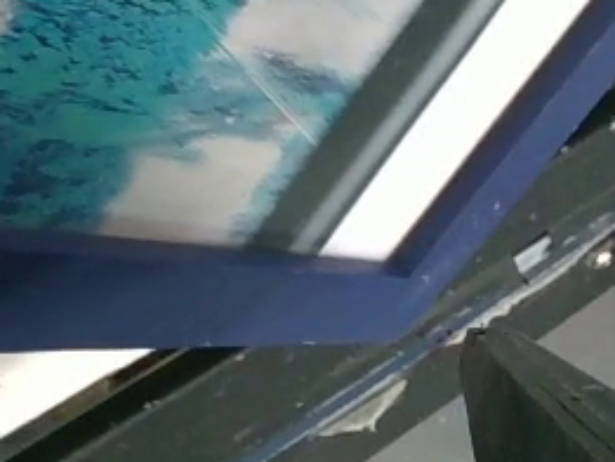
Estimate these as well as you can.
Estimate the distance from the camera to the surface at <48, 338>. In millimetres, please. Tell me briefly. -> It's roughly 150 millimeters from the lens.
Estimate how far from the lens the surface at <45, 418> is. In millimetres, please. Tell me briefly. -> Looks like 195 millimeters.
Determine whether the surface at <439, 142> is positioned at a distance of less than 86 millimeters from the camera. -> nope
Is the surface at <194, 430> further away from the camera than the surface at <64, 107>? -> yep
